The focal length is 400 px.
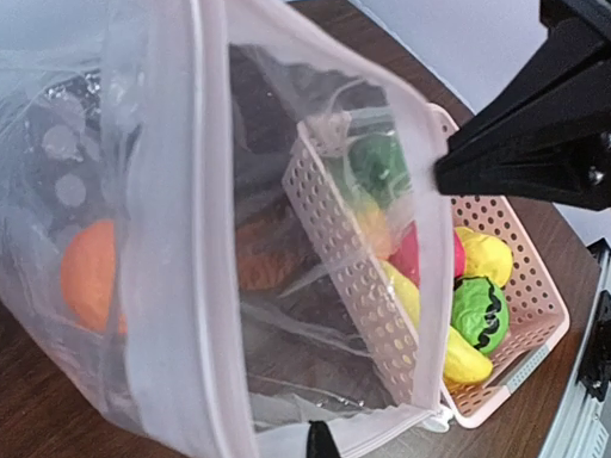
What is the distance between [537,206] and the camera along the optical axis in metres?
0.58

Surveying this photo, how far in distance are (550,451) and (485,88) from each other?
1.910 ft

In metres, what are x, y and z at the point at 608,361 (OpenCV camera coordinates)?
(0.452, 0.197, 0.461)

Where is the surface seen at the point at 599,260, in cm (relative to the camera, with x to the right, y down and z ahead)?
(55.1, 5.8, 61.4)

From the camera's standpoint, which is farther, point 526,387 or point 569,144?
point 526,387

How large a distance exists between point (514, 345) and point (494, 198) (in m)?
0.16

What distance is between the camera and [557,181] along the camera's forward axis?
0.13 metres

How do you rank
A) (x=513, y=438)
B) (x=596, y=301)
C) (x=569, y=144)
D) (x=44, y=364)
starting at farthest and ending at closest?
(x=596, y=301), (x=513, y=438), (x=44, y=364), (x=569, y=144)

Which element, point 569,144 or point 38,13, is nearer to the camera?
point 569,144

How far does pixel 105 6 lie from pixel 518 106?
46.7cm

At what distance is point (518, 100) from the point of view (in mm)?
116

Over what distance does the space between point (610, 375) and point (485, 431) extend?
293mm

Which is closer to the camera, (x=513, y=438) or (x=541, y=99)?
(x=541, y=99)

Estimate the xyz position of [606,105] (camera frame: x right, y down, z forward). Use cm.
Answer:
(9.1, -3.7, 9.4)

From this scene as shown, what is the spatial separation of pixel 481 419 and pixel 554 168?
218 mm

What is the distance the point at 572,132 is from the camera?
0.345 feet

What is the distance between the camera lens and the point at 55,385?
9.71 inches

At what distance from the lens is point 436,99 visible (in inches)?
23.77

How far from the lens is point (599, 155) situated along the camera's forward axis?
0.12m

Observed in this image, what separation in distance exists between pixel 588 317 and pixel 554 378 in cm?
15.7

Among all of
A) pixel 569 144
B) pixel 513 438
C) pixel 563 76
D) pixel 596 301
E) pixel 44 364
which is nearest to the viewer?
pixel 563 76

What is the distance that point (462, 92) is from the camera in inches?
26.34

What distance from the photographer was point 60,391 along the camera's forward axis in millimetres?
246
